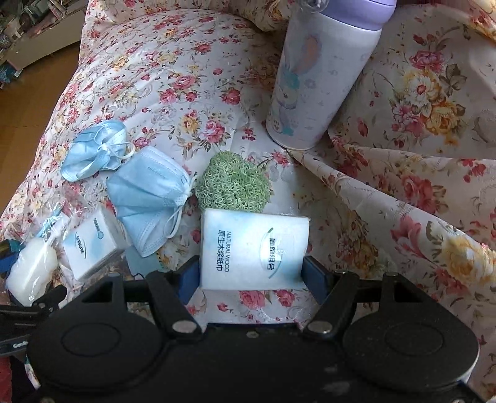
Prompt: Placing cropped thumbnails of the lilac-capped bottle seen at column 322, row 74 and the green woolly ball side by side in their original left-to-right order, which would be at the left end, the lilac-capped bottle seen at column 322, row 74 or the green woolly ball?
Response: the green woolly ball

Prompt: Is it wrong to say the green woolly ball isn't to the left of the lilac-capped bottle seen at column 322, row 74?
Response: yes

